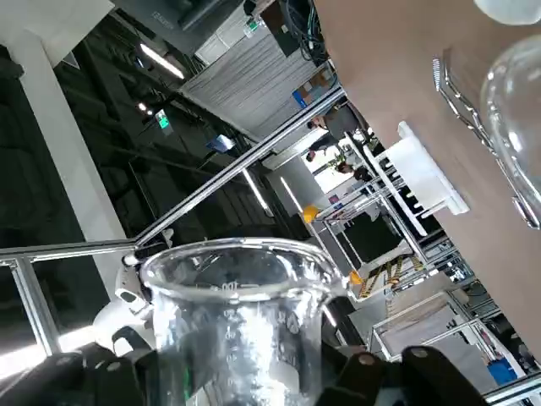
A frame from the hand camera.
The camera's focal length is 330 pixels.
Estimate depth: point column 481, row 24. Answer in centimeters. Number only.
25.1

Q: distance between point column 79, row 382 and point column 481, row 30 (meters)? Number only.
0.332

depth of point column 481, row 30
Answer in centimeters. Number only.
25.5

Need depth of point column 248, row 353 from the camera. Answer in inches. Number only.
3.6

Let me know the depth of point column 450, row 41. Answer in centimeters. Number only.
30.7

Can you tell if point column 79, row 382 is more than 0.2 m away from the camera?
No.

